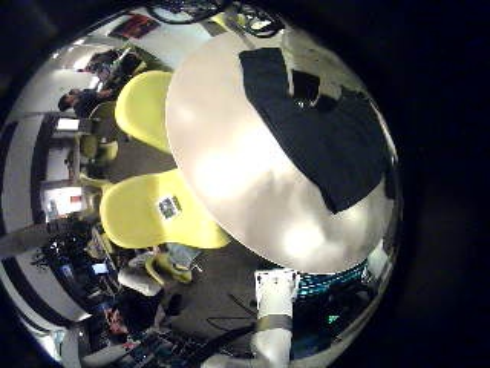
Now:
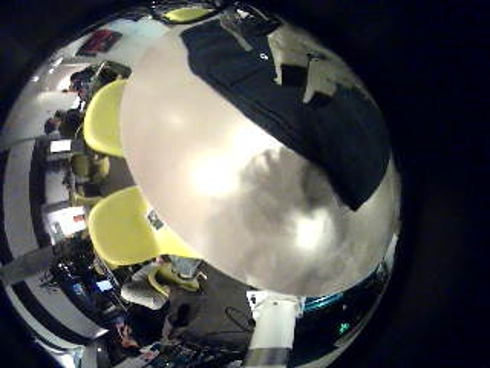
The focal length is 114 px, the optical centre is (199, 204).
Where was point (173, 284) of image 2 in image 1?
[168, 274]
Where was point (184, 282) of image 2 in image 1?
[178, 273]
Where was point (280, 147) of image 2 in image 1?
[297, 170]
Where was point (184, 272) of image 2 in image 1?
[180, 263]
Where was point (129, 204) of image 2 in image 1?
[142, 190]
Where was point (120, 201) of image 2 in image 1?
[135, 186]
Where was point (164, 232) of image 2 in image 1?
[174, 220]
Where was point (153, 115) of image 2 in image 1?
[208, 121]
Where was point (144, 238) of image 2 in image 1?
[153, 225]
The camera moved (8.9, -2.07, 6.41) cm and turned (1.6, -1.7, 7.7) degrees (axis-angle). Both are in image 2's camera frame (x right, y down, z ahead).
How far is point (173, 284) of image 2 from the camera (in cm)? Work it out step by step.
In image 1: (168, 274)
Lens distortion: too large to triangulate
Estimated depth ≈ 126.3 cm
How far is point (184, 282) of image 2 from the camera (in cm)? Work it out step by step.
In image 1: (178, 273)
Lens distortion: too large to triangulate
Estimated depth ≈ 126.5 cm
